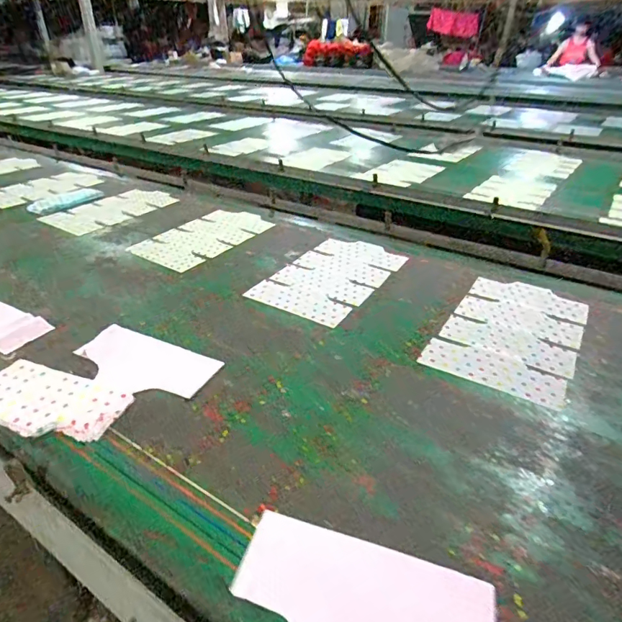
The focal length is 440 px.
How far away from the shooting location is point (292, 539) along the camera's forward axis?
0.632m

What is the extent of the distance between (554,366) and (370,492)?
0.540 meters

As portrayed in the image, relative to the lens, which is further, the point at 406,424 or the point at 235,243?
the point at 235,243

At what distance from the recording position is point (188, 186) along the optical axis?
86.62 inches

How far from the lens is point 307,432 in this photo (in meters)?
0.799

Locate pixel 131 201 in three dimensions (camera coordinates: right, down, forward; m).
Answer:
(-0.814, -0.498, 1.987)

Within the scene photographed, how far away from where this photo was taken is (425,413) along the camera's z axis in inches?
33.04

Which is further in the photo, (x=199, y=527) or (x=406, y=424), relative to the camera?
(x=406, y=424)

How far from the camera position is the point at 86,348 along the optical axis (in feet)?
3.320

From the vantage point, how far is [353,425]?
2.644 ft

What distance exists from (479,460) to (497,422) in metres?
0.107

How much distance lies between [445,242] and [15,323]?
4.272 feet

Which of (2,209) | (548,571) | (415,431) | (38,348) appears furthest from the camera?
(2,209)

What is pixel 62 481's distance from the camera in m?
0.731

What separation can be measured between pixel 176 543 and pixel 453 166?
2.446 m

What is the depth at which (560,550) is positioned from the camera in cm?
62.4

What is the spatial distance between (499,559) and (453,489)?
114 mm

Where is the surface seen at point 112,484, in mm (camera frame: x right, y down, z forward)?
(-323, 283, 713)

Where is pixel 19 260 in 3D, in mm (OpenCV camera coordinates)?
(-966, -168, 1453)

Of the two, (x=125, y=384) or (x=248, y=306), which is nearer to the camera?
(x=125, y=384)

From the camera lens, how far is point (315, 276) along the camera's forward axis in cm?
133.4

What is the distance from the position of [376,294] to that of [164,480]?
2.472 feet

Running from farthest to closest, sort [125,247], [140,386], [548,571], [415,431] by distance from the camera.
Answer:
[125,247]
[140,386]
[415,431]
[548,571]
